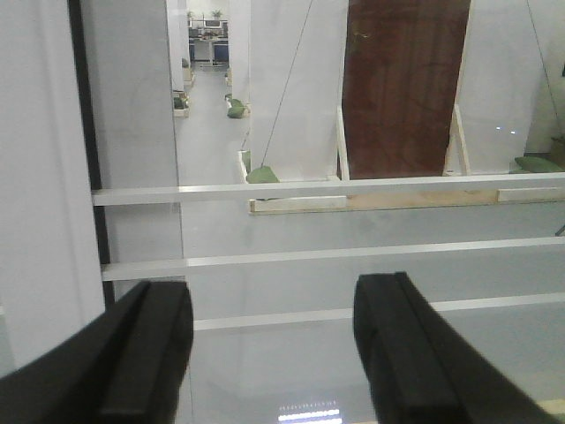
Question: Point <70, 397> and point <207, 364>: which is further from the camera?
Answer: I think point <207, 364>.

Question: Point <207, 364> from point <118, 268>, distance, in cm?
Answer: approx 13.6cm

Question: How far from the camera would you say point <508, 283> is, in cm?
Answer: The depth is 43.4cm.

